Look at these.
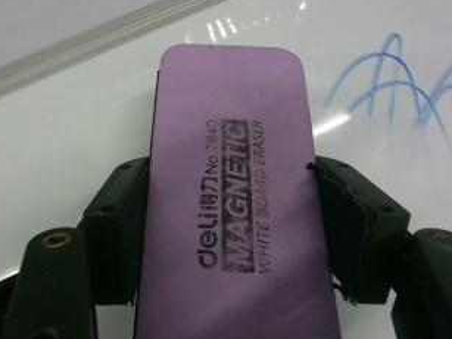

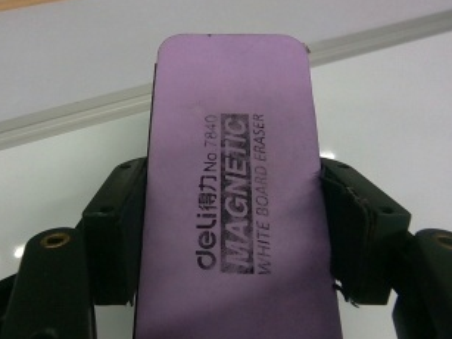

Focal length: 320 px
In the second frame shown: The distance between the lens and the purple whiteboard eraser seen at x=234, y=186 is 8.2 centimetres.
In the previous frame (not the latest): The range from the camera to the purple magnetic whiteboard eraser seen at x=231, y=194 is 8.3 centimetres.
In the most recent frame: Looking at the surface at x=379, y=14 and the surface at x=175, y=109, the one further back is the surface at x=379, y=14.
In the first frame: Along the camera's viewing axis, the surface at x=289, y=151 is 8.9 centimetres out.
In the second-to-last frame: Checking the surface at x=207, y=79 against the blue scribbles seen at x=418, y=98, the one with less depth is the surface at x=207, y=79.
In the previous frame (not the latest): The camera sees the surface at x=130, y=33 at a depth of 15.6 centimetres.
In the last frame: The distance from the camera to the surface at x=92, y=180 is 15.3 centimetres.
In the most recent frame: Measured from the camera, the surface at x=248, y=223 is 7.9 centimetres away.
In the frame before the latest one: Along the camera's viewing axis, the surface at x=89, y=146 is 13.0 centimetres out.
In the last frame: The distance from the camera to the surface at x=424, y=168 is 17.9 centimetres.
